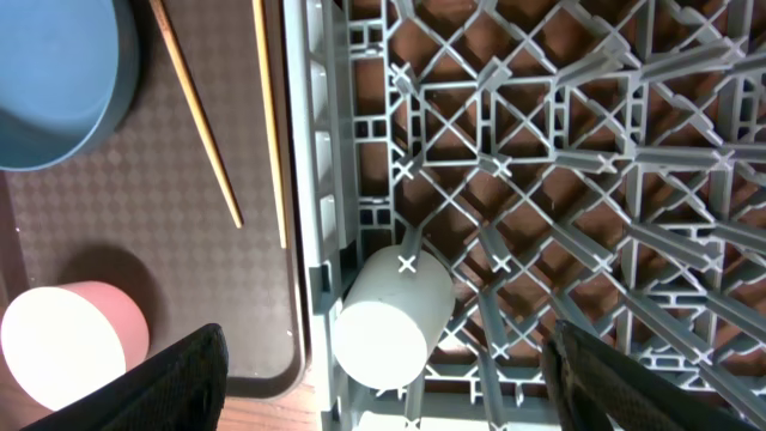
### How far are the pincers' tips from the light blue bowl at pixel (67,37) in cm? Just the number.
39.4

### Approach-axis distance from fingertips to the white cup at pixel (391,321), please. Answer in cm. Just the number.
10.9

